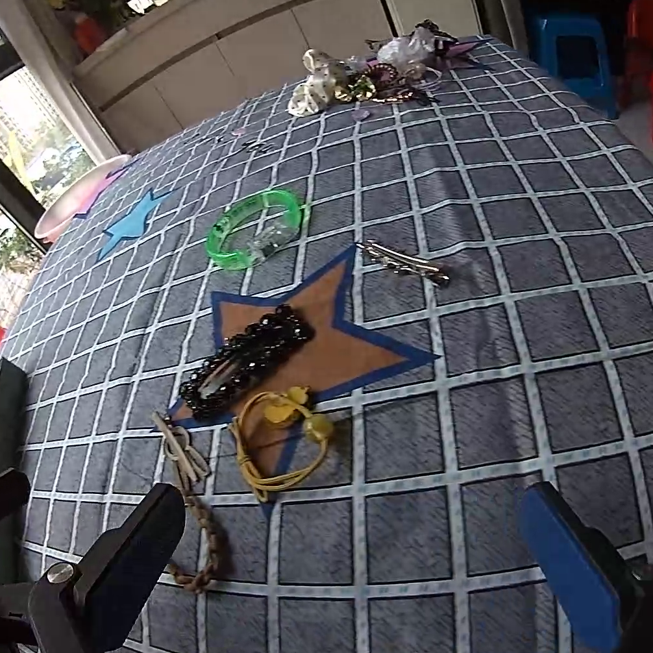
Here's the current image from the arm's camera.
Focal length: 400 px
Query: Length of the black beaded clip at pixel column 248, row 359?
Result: 8.0 cm
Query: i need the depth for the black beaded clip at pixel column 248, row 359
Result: 20.8 cm
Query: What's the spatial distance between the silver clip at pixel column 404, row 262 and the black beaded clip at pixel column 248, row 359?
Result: 9.8 cm
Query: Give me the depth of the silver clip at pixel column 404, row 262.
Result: 20.8 cm
